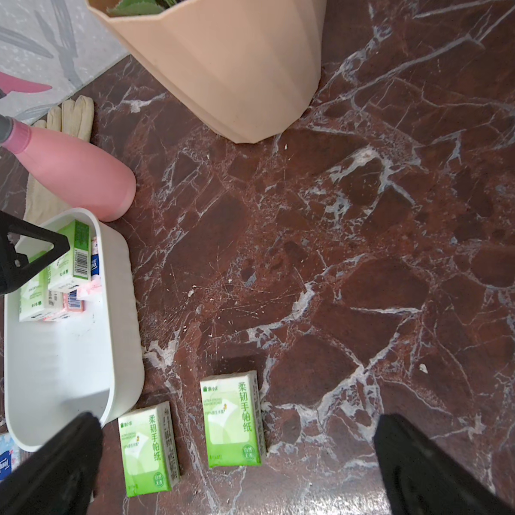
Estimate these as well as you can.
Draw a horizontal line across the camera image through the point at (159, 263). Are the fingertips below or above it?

below

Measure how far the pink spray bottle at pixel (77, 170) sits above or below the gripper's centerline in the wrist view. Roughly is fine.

2 cm up

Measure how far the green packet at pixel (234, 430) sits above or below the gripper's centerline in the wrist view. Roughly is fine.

17 cm down

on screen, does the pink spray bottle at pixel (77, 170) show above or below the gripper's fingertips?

above

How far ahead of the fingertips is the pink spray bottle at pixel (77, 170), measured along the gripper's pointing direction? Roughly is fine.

29 cm

